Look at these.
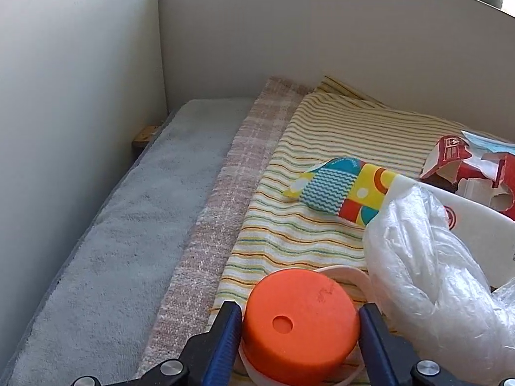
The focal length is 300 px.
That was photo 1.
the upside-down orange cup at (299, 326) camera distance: 11 cm
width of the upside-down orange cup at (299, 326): 4 cm
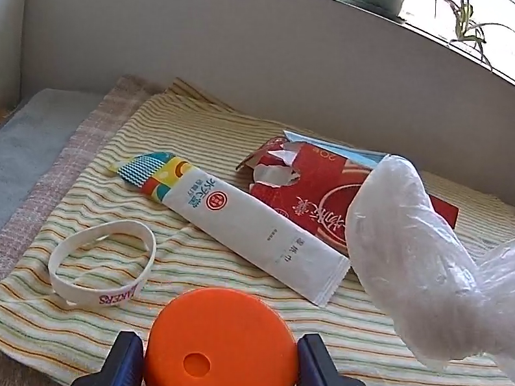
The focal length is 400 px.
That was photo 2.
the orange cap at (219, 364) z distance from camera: 10 cm
